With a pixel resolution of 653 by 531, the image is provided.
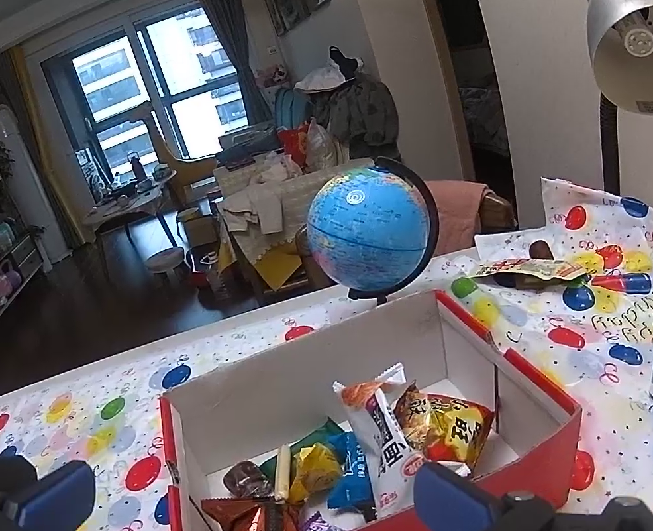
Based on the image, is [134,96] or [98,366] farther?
[134,96]

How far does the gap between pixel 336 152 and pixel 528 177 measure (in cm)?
112.8

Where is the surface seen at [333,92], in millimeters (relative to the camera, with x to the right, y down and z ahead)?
(49, -790, 2165)

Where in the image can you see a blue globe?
(370, 227)

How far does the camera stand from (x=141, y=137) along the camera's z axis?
4.669m

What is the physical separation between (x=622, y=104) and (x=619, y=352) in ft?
0.826

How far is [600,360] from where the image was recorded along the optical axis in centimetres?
44.4

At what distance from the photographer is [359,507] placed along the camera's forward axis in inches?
14.28

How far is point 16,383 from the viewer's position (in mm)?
2255

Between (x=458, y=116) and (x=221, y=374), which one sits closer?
(x=221, y=374)

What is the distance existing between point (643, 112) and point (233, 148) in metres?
2.851

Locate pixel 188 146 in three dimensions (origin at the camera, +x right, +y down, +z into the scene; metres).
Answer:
(-1.362, -1.250, 4.827)

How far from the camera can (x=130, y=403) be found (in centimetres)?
59.8

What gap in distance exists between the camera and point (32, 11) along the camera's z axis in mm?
3549

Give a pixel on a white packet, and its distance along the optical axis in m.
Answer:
(383, 443), 0.325 m

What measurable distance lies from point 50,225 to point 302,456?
187.55 inches

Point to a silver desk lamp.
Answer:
(648, 52)

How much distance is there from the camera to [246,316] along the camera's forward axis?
0.739m

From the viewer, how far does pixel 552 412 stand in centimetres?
31.4

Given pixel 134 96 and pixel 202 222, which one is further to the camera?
pixel 134 96
